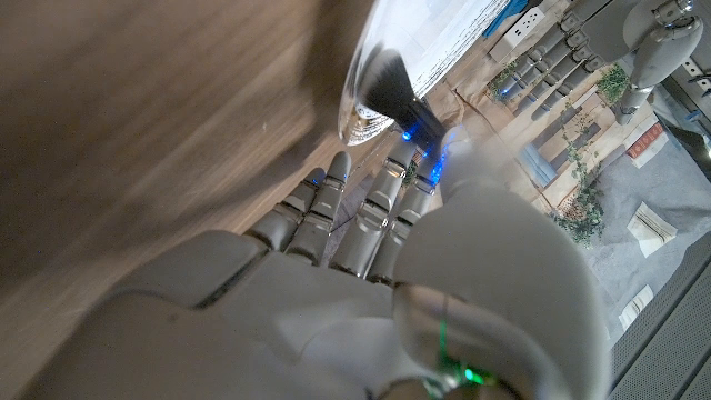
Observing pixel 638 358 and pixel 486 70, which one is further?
pixel 638 358

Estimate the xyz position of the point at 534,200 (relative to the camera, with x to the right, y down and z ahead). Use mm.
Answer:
(516, -22, 729)

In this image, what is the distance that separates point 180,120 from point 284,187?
131 millimetres

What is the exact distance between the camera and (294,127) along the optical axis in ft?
0.443

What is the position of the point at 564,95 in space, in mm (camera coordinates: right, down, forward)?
(311, -159, 375)

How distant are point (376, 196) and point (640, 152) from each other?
1113mm

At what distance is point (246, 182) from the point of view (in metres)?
0.141

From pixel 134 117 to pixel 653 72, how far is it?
46.8 centimetres

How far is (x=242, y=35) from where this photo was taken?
0.068m

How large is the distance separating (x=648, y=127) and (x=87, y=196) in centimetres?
125.8

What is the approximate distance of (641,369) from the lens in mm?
1291

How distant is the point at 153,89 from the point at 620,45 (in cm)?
45.9

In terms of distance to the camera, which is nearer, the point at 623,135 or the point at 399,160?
the point at 399,160

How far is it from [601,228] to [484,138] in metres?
0.424

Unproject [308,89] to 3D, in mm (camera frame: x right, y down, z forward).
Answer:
(-25, -52, 117)

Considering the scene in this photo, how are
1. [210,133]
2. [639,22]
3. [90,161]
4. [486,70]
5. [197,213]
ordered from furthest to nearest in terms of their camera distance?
[486,70], [639,22], [197,213], [210,133], [90,161]

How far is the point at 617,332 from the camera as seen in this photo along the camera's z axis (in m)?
0.725

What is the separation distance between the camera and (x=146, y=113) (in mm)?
64

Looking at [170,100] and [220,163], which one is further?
[220,163]

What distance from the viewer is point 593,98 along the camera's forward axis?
790 millimetres

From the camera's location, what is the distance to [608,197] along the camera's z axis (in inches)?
29.72

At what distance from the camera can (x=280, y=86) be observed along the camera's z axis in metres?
0.099

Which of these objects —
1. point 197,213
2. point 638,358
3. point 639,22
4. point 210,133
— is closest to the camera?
point 210,133
